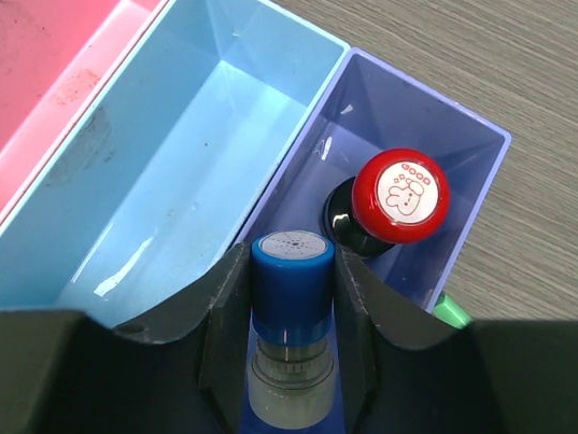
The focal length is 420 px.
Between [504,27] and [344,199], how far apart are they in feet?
0.542

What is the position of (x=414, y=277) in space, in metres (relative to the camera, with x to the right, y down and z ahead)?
(0.053, 0.025, 0.178)

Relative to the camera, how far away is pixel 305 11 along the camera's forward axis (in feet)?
0.825

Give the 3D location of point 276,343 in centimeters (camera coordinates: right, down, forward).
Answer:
(-0.4, 3.9, 13.0)

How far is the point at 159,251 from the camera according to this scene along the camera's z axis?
218 mm

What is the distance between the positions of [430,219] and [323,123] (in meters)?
0.077

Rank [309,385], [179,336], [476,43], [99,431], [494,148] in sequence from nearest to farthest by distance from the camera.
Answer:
1. [99,431]
2. [179,336]
3. [309,385]
4. [494,148]
5. [476,43]

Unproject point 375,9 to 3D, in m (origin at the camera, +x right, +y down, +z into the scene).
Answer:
(0.053, -0.127, 0.253)

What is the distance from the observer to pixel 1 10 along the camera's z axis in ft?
0.610

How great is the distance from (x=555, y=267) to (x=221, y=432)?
21.1 centimetres

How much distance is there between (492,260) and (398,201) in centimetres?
10.8

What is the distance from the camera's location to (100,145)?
17.7cm

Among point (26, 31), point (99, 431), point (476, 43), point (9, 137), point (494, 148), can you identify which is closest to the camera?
point (99, 431)

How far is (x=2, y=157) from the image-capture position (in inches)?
8.93

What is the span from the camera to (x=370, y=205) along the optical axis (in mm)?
151

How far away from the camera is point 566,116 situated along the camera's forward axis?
0.242m

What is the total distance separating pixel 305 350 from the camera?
0.428 feet

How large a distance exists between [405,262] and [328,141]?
78mm

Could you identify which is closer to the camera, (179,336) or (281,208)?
(179,336)

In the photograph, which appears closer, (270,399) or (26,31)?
(270,399)

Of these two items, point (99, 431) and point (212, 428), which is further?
point (212, 428)

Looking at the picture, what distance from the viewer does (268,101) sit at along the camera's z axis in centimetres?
23.5
